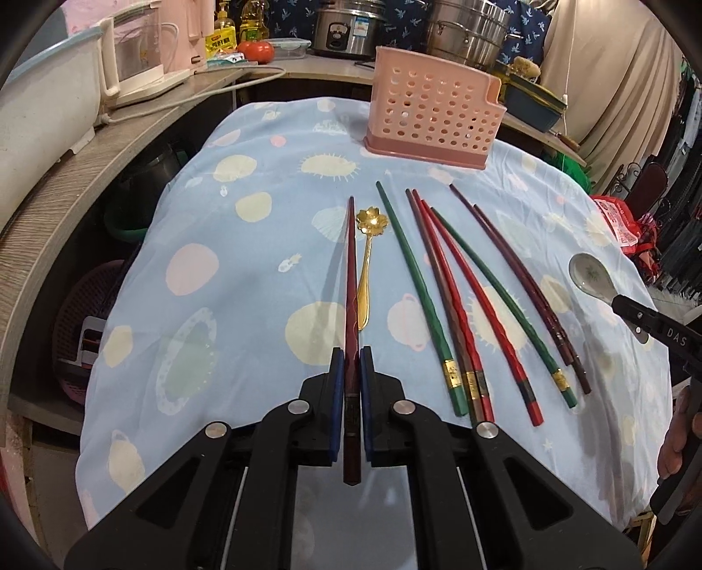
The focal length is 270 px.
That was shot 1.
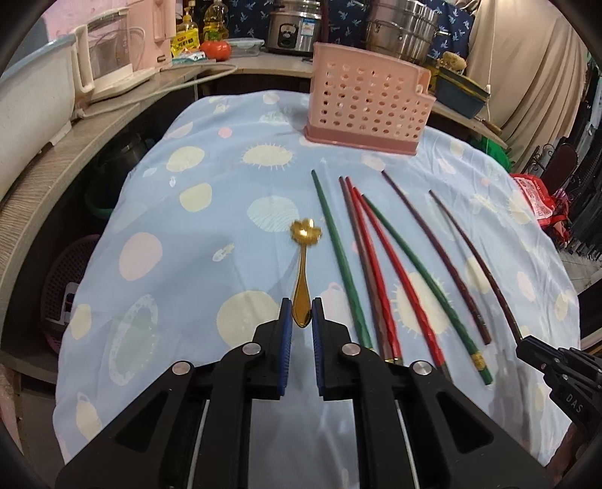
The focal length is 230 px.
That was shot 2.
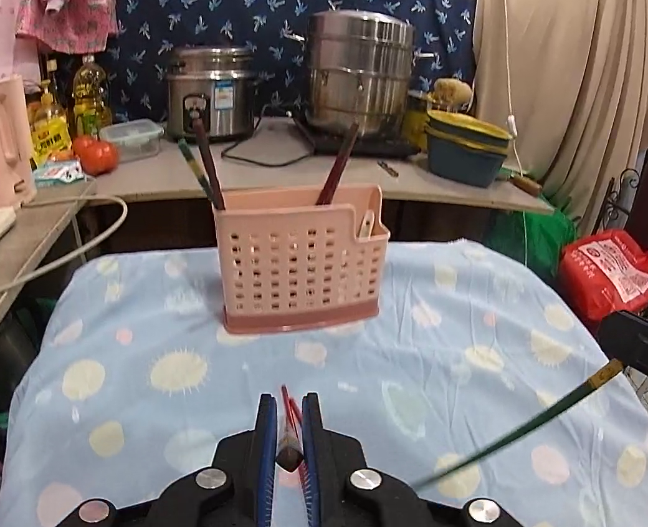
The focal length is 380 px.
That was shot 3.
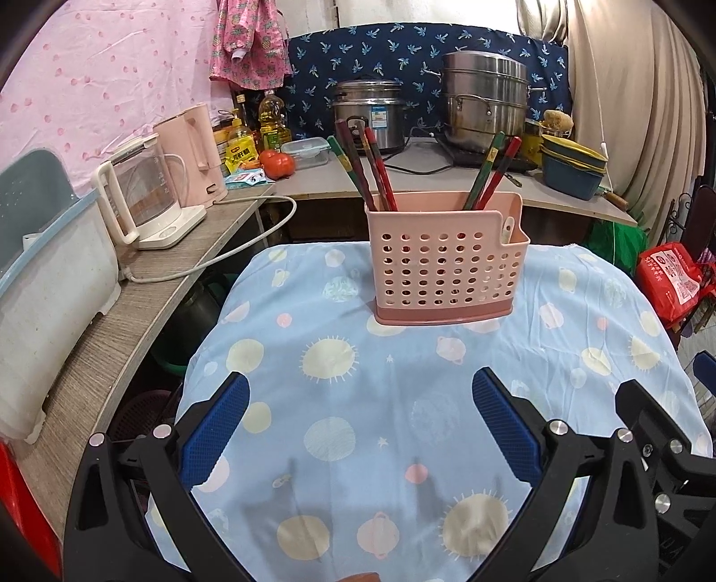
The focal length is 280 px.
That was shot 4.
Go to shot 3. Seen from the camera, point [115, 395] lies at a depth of 0.32 metres.
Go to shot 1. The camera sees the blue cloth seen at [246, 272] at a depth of 0.19 metres.
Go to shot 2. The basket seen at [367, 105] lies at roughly 0.26 metres from the camera.
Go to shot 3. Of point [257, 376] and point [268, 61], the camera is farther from point [268, 61].
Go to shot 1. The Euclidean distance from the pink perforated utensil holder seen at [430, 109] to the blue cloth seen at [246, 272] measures 0.29 metres.
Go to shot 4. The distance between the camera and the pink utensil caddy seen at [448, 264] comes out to 0.28 metres.
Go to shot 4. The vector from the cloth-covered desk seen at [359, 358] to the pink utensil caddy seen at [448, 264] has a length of 0.14 metres.
